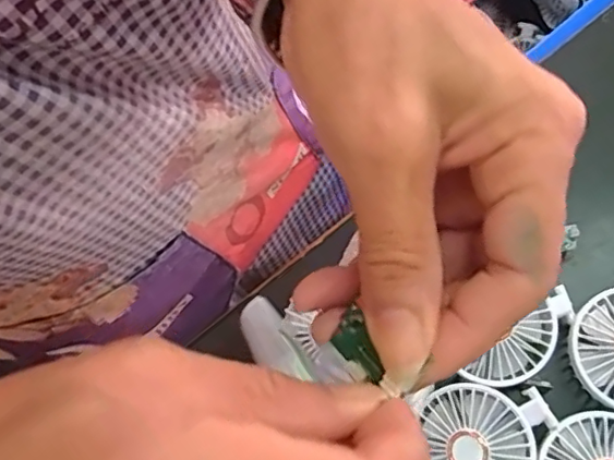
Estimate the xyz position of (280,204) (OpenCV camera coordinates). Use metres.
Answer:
(-0.022, -0.024, 0.551)

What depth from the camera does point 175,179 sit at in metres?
0.370

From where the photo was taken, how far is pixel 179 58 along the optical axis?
11.89 inches

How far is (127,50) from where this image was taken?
0.263 metres

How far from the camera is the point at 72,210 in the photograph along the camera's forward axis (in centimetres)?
30.2

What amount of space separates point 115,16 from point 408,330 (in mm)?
174

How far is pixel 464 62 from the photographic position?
14.6 cm

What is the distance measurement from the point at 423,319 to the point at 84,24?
169mm

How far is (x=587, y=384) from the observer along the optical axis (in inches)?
16.40

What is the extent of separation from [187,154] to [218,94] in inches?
2.10

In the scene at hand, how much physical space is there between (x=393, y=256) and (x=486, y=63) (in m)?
0.053

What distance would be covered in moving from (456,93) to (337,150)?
33 mm

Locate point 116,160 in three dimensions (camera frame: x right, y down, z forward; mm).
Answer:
(-92, -34, 304)

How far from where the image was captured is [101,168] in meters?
0.299

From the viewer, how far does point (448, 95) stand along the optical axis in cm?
14.8

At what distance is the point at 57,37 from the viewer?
226mm

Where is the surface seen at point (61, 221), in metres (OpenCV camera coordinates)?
(-0.116, -0.004, 0.301)
